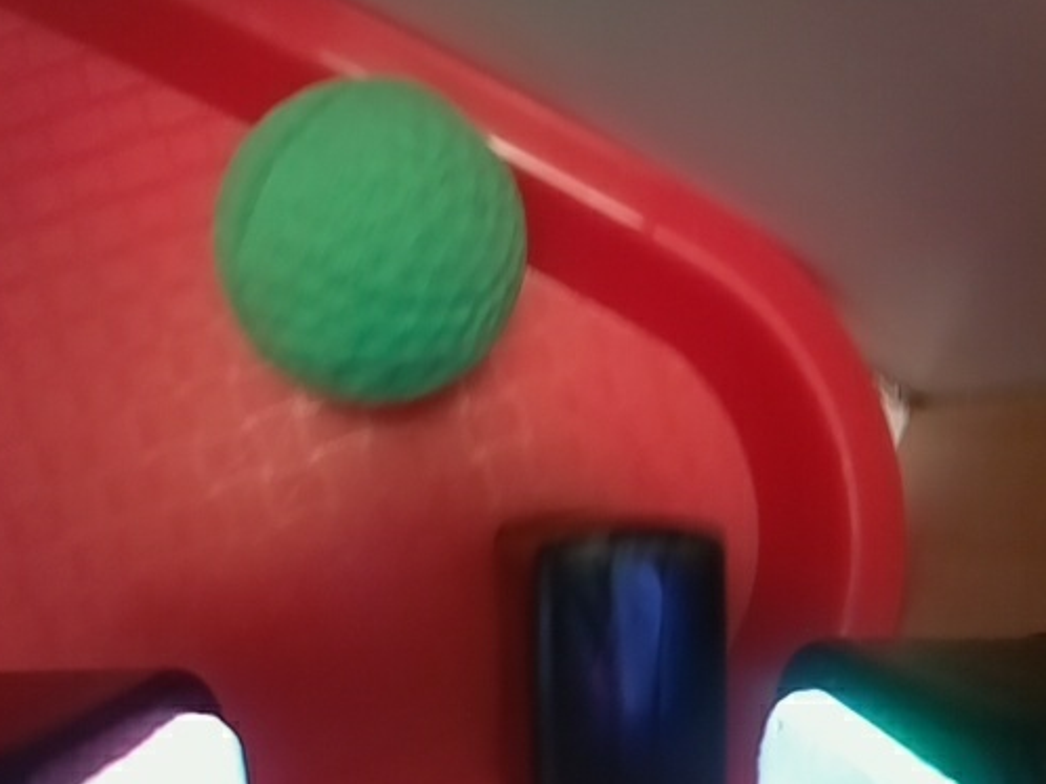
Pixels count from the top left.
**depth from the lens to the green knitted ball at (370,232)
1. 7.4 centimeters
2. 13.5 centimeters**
1

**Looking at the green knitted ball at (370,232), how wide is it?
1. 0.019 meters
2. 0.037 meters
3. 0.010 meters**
2

